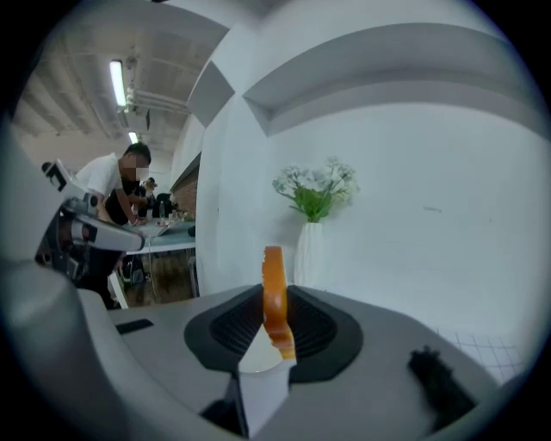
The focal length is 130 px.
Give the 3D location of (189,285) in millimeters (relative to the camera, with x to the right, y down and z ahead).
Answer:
(-907, 702, 1121)

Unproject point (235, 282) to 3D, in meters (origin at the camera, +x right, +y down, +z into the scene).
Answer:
(-0.190, 0.294, 0.548)

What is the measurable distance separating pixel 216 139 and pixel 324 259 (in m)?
0.660

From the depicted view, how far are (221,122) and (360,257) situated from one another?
73.8cm

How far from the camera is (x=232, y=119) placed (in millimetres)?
435

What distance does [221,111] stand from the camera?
0.499 meters

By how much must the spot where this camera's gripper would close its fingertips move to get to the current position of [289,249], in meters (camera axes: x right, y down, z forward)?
(0.057, 0.066, 0.381)

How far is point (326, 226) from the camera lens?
15.24 inches

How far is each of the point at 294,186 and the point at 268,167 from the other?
12.44 inches

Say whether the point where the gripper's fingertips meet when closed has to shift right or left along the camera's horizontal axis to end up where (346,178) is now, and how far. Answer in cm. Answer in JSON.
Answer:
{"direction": "right", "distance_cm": 17.2}

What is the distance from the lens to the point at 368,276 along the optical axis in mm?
296

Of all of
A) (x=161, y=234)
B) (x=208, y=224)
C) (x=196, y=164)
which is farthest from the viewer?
(x=196, y=164)

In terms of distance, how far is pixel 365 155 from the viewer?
297 mm

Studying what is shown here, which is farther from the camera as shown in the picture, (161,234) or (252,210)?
(161,234)

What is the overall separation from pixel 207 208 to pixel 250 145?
1.123 ft

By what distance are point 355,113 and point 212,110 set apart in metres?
0.684

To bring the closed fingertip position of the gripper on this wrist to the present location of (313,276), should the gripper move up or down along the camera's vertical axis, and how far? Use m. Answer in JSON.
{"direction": "down", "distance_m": 0.117}

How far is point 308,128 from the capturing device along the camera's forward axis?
0.414m

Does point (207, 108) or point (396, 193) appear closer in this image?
point (396, 193)

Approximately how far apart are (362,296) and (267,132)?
752 millimetres

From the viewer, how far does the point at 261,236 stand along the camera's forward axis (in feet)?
1.967

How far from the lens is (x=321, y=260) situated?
0.397 meters

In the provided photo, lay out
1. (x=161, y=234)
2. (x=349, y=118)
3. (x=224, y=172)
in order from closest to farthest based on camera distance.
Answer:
1. (x=349, y=118)
2. (x=224, y=172)
3. (x=161, y=234)

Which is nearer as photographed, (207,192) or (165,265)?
(207,192)

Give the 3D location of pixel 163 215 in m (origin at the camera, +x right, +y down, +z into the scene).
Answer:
(-1.260, -0.029, 1.174)

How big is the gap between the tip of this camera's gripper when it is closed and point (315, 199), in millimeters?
240

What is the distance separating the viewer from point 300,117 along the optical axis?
43.3 centimetres
